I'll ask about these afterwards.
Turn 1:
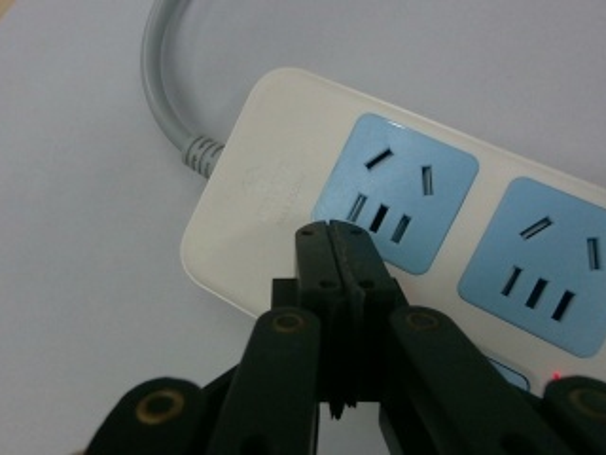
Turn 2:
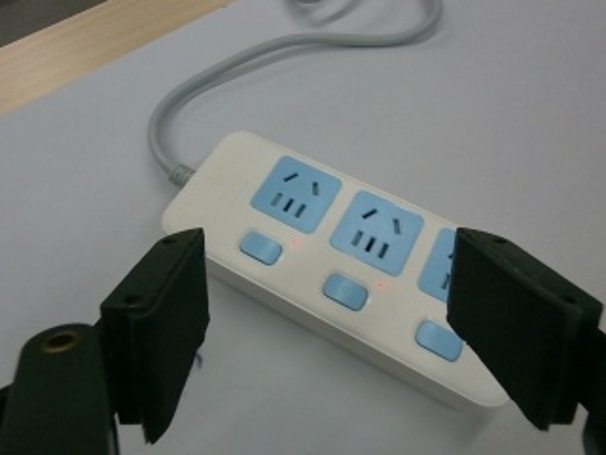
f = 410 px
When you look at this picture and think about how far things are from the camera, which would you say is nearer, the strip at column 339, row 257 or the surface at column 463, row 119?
The strip at column 339, row 257.
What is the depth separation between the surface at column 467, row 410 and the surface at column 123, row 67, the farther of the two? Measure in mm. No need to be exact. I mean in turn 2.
103 mm.
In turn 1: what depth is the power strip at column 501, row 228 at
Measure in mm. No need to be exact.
102 mm.
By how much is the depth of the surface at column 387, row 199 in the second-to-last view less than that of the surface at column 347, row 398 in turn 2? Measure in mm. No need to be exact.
74 mm.
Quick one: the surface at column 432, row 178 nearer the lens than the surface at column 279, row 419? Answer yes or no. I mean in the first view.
No.
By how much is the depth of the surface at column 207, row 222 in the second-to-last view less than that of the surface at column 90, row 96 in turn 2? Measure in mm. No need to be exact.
145 mm.
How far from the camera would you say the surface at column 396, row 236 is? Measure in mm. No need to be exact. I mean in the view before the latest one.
108 mm.
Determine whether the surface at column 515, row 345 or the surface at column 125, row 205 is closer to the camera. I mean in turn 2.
The surface at column 515, row 345.
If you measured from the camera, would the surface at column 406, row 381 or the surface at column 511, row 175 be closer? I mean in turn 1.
The surface at column 406, row 381.
